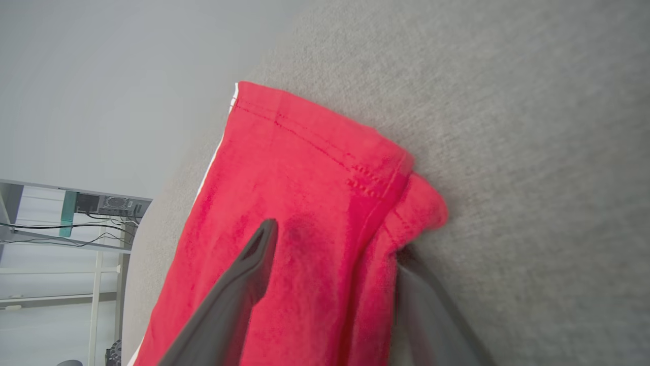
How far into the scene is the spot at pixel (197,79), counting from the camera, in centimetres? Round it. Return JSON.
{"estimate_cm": 52}
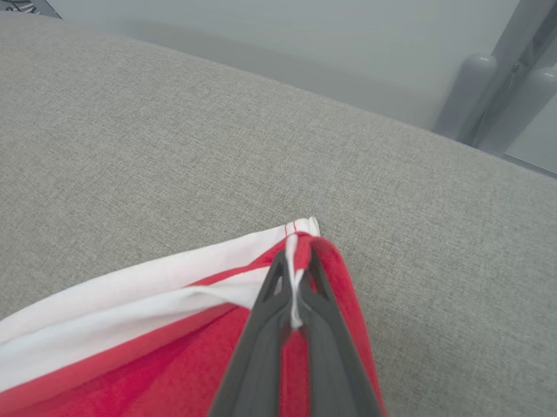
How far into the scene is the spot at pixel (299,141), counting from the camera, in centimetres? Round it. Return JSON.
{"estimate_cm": 21}
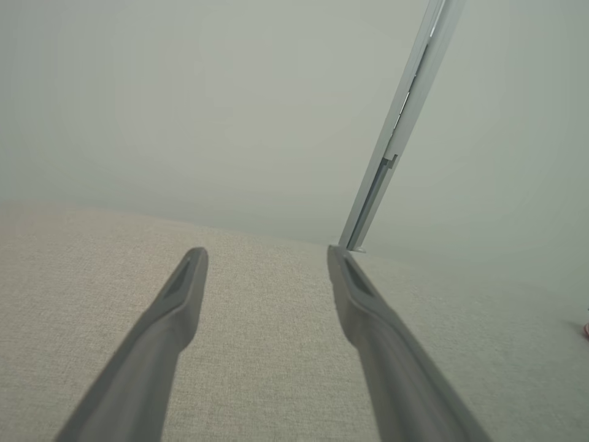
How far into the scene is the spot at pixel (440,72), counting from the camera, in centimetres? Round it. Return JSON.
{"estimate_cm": 70}
